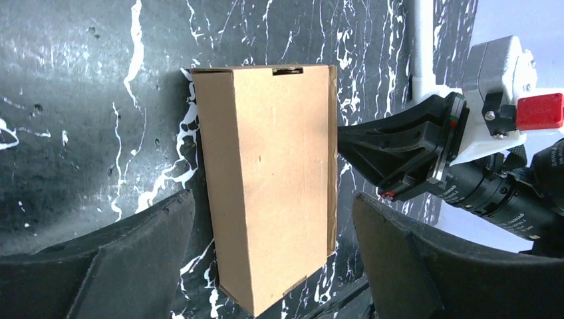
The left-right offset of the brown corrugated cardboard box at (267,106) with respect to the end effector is 4mm left.
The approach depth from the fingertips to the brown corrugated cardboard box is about 65mm.
